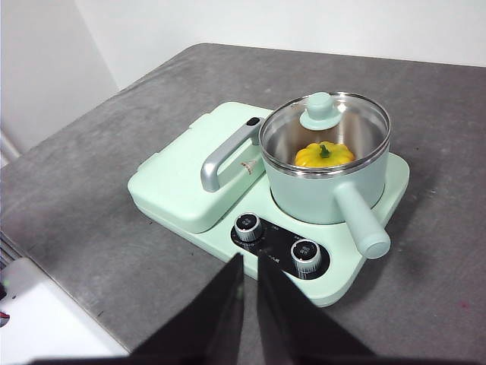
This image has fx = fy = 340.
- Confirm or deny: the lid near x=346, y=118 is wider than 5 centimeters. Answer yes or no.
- Yes
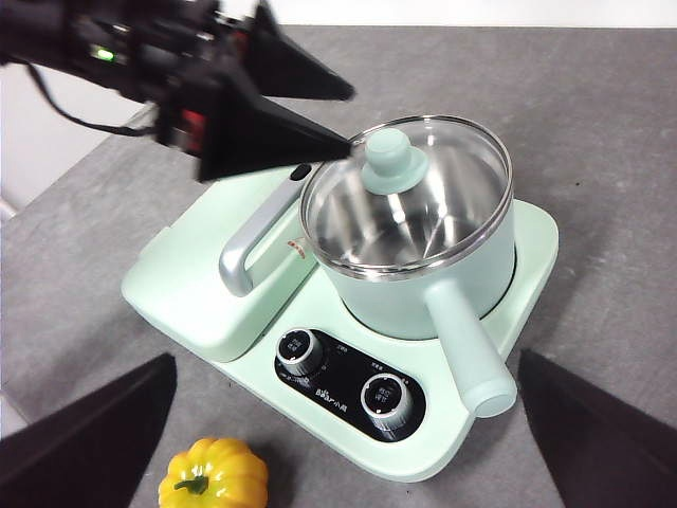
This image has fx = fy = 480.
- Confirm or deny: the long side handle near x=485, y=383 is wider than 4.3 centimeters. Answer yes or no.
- No
